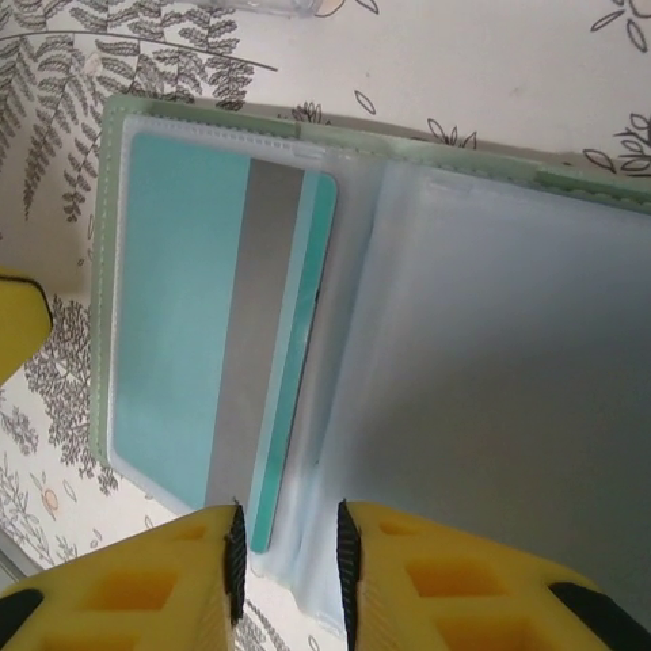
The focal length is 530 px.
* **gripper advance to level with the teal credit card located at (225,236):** 4 centimetres
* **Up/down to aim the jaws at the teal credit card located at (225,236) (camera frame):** up
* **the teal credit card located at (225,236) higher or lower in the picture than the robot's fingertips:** higher
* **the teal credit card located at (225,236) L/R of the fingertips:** left
